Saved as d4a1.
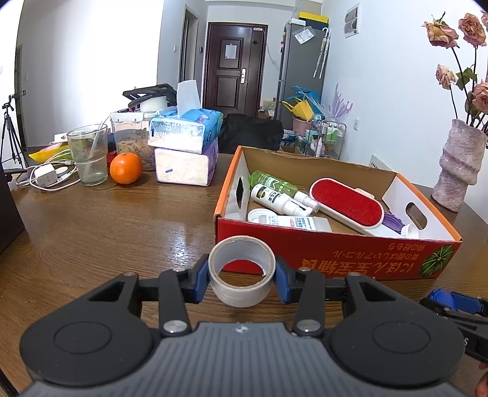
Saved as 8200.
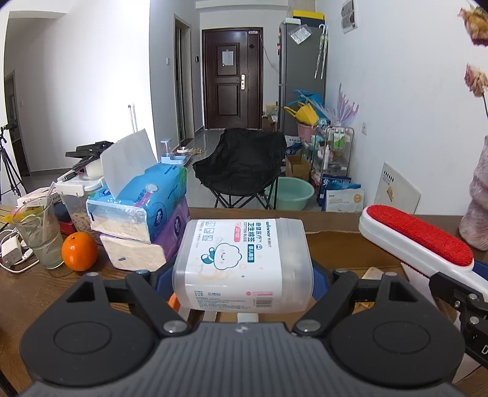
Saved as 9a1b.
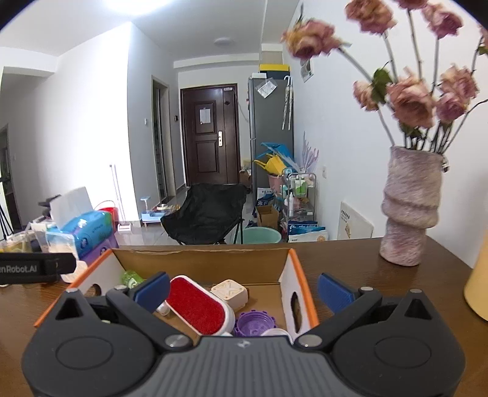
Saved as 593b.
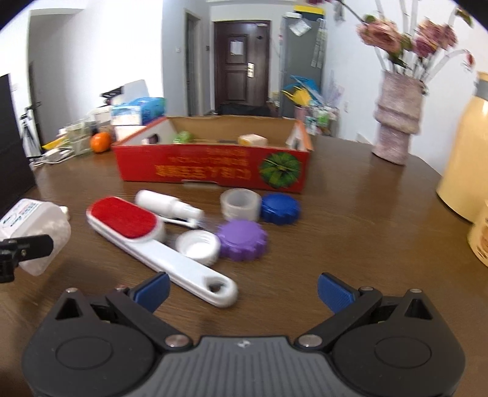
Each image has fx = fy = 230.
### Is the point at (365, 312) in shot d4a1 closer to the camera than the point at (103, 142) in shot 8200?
Yes.

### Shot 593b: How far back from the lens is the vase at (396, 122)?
About 42.8 cm.

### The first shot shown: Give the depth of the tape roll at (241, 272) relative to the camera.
About 23.9 cm.

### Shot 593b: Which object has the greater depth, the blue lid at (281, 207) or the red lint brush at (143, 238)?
The blue lid.

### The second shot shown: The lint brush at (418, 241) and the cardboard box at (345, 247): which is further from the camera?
The cardboard box.

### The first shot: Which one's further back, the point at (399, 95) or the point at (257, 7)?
The point at (257, 7).

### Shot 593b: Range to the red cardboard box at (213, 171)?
About 33.7 cm.

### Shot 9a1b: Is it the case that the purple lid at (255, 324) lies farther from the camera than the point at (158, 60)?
No.

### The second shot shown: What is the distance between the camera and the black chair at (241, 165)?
About 155.4 cm.

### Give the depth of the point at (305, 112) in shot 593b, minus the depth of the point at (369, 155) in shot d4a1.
80.8 cm.

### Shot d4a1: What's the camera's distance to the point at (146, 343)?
About 4.9 cm.

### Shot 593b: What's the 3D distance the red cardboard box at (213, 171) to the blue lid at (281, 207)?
About 12.4 cm.

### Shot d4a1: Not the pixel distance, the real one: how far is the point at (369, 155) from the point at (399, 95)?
About 50.7 cm.

